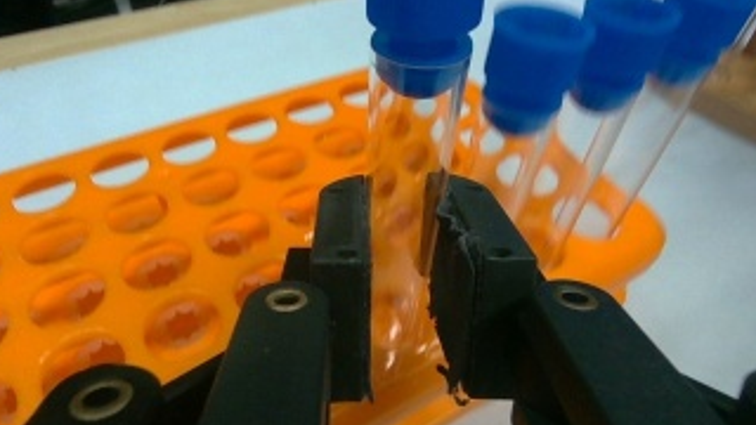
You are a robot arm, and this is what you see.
Q: Looking at the orange rack located at column 72, row 265, would the blue cap located at column 542, row 38 have to come closer to the camera or go farther from it to end up there? Answer in JSON.
A: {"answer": "farther"}
Q: With the blue cap located at column 542, row 38 as the reference, is the orange rack located at column 72, row 265 to its left or right in the image? Answer in JSON.
A: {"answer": "left"}
Q: Do you think the blue cap located at column 542, row 38 is narrow enough for the gripper fingers if they open to 3 cm? Answer in JSON.
A: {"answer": true}
